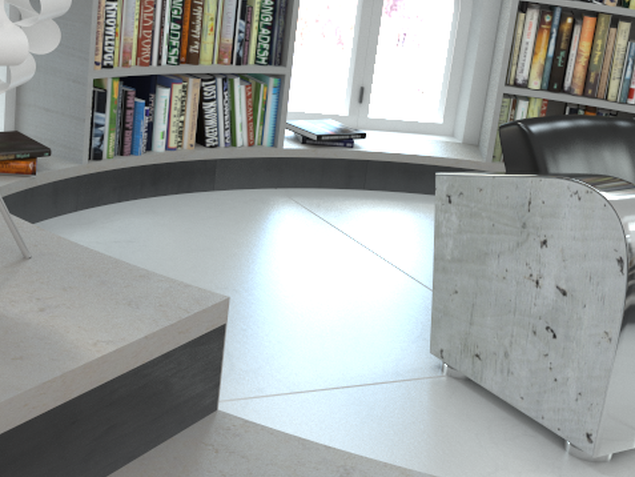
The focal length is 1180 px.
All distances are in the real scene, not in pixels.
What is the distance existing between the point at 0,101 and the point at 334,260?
1360mm

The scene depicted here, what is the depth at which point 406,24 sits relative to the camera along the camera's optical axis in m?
32.3

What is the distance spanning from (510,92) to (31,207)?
210cm

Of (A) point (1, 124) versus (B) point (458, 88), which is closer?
(A) point (1, 124)

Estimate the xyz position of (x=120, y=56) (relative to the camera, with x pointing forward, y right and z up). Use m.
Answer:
(4.31, -0.71, 0.66)

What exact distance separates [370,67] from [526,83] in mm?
751

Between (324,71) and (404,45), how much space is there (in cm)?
237

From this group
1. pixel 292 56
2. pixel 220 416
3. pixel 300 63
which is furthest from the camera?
pixel 300 63

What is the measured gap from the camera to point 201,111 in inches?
184

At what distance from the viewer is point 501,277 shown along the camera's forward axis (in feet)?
9.93

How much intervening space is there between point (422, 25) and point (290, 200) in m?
28.3

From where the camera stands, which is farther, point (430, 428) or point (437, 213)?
point (437, 213)

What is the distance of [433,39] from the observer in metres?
32.5

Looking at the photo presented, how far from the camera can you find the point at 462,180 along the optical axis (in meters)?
3.13

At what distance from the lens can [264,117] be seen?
16.0 ft

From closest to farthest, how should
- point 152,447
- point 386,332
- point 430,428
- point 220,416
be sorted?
point 152,447 < point 220,416 < point 430,428 < point 386,332

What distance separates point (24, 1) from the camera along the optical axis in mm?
1559

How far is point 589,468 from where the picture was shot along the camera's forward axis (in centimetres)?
281

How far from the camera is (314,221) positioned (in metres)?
4.53

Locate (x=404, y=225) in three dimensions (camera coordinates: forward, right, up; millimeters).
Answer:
(4624, 340, 50)

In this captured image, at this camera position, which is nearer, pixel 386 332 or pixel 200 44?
pixel 386 332

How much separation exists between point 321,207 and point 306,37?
27.3m

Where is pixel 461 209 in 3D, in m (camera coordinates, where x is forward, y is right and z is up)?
(3.14, 0.38, 0.08)
